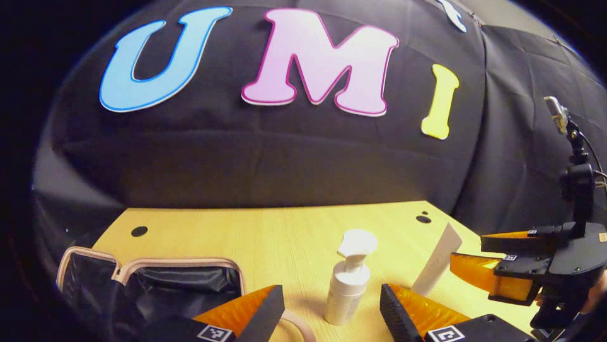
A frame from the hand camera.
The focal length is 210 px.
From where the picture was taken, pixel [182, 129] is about 39.8 cm away.
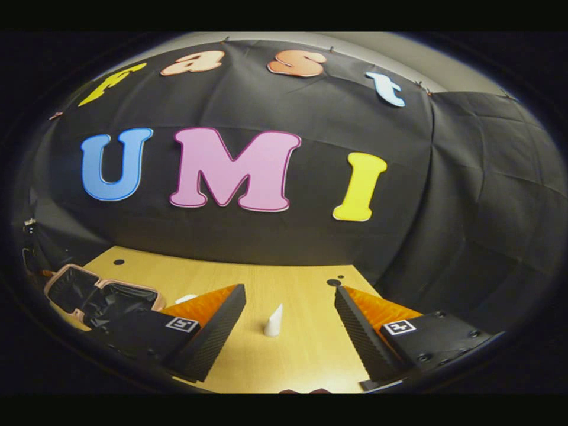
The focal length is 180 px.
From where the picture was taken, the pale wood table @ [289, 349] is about 29.8 cm away.
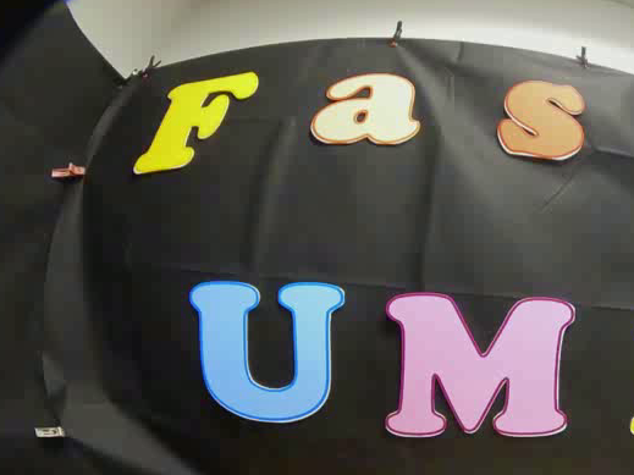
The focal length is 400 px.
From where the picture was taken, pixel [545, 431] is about 57.7 cm away.
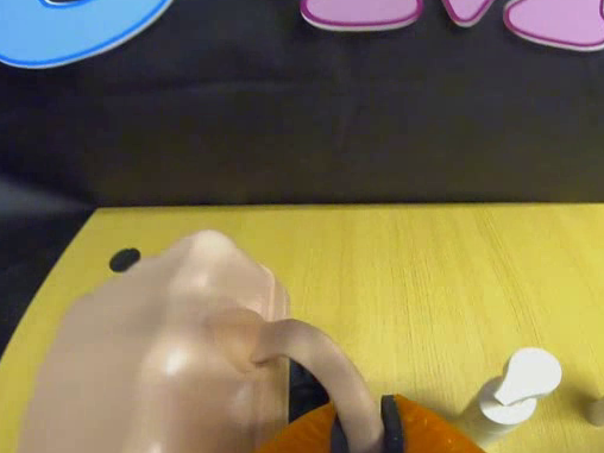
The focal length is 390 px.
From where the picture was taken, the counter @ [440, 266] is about 47.7 cm away.
